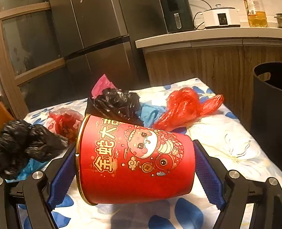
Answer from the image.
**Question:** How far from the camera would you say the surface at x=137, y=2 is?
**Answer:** About 87.3 cm.

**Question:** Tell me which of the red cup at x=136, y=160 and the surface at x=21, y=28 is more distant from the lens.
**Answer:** The surface at x=21, y=28.

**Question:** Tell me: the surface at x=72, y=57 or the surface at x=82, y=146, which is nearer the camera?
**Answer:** The surface at x=82, y=146.

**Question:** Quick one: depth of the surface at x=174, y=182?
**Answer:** About 10.1 cm.

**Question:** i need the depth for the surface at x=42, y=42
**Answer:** About 106.6 cm.

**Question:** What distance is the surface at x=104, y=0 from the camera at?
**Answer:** About 70.6 cm.

